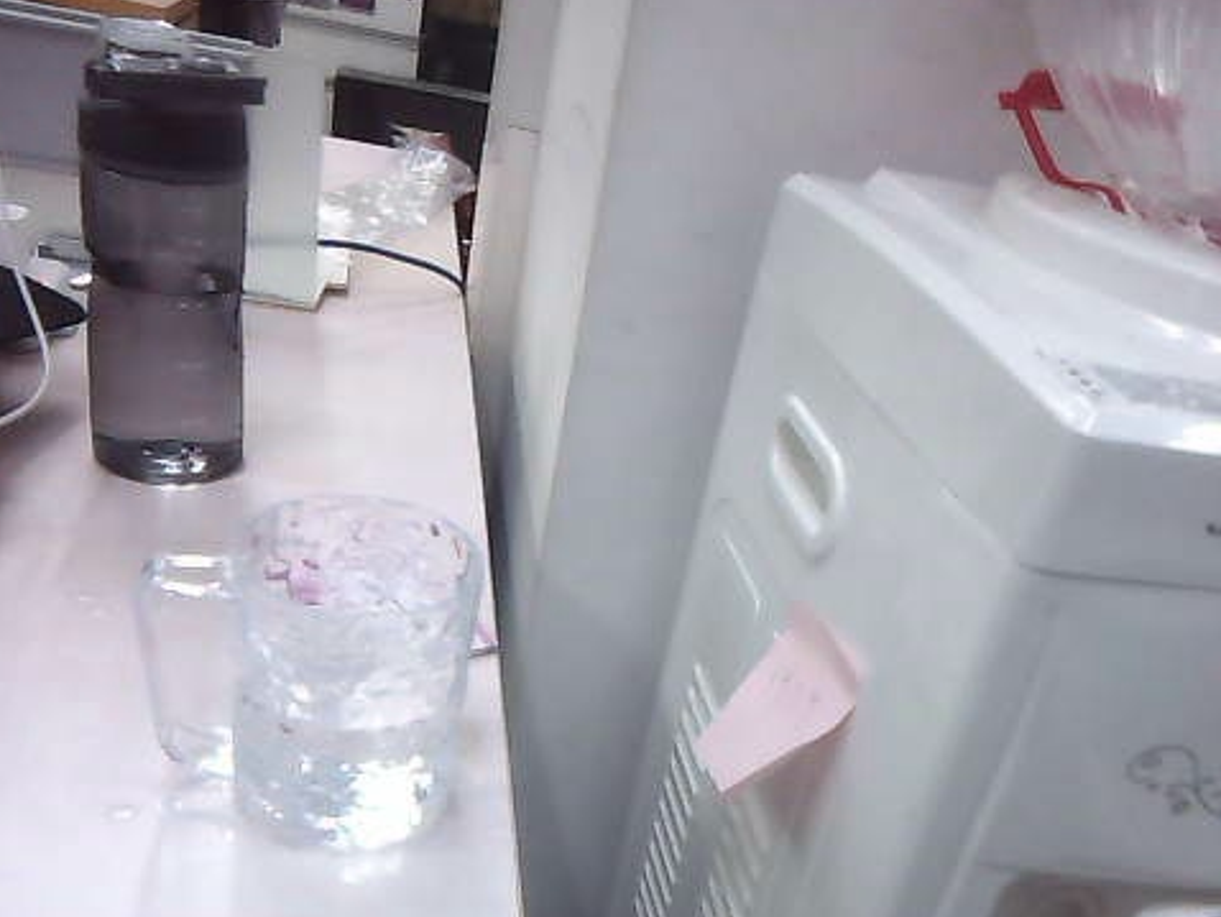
* **larger camera distance the mug or the dark-lidded bottle:** the dark-lidded bottle
* **the dark-lidded bottle measured length:** 7.7 inches
